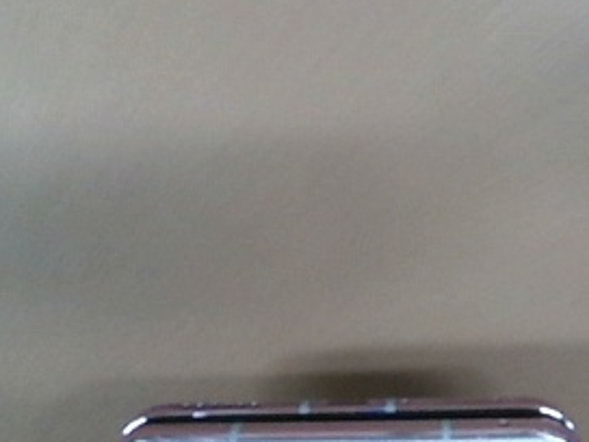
### From where this photo was taken, how far away is the spot at column 564, row 1?
about 160 millimetres

### In this picture, how far from the camera is the spot at column 338, row 423?
about 127 millimetres

### I'd like the distance from the camera to the spot at column 349, row 323.
about 173 millimetres

### The spot at column 373, row 87 closer than 200 millimetres to the lens?
yes

### So how far away from us is the spot at column 505, row 178 in this picture?
about 166 millimetres

